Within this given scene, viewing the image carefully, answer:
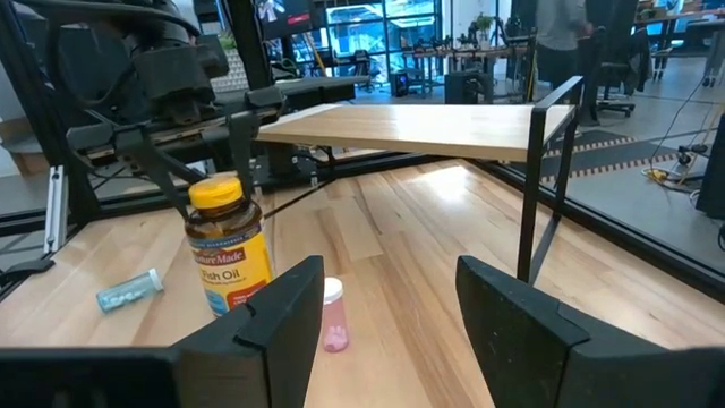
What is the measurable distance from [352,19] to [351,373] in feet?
15.721

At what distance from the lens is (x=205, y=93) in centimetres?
31.9

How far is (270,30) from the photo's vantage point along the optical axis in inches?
42.13

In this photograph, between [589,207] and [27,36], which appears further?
[27,36]

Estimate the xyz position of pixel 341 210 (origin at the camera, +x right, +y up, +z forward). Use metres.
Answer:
(-0.028, -0.008, 0.589)

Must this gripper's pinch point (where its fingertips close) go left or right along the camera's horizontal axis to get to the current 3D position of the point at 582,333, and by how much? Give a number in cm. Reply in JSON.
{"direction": "right", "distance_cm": 2.7}

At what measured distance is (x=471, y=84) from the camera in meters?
4.839

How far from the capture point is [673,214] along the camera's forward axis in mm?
2040

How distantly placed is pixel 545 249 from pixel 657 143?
3627mm

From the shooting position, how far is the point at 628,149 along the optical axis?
309.5 centimetres

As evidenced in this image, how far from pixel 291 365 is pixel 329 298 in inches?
8.66

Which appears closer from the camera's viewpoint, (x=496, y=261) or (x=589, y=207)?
(x=496, y=261)

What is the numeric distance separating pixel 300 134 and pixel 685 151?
128.77 inches

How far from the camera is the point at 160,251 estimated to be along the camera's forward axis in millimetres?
525

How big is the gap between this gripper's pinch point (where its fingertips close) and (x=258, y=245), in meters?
0.247

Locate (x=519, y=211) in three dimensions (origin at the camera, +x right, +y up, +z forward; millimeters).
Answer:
(225, -9, 517)

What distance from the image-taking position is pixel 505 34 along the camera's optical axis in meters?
4.490

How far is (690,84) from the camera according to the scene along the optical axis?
4632 mm

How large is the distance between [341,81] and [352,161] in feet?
1.691

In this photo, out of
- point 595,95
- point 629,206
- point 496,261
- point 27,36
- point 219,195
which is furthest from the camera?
point 595,95

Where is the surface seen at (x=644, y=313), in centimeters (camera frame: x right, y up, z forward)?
(24.6, -9.4, 31.6)

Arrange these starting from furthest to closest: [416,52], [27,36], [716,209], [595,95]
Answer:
1. [416,52]
2. [595,95]
3. [716,209]
4. [27,36]

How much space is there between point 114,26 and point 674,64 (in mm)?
6426

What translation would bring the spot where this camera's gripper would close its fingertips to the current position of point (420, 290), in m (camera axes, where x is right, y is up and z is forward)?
(0.053, -0.069, 0.270)

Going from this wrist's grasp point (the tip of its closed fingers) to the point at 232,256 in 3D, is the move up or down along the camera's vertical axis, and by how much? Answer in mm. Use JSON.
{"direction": "down", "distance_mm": 26}

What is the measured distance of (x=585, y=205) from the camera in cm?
47.2

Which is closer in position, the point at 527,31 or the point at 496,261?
the point at 496,261
